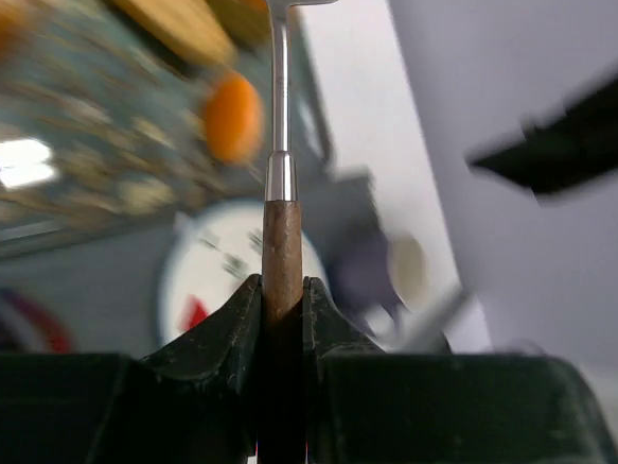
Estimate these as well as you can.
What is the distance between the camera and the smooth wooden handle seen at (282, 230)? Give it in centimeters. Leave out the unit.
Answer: 12.0
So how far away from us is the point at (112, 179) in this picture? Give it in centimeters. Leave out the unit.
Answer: 32.4
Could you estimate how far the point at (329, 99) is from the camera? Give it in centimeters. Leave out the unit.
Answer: 56.5
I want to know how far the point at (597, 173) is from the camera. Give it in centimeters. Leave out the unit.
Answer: 33.3
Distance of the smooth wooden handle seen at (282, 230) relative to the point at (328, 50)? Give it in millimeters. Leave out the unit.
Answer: 526
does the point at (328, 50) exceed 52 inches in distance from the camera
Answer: No
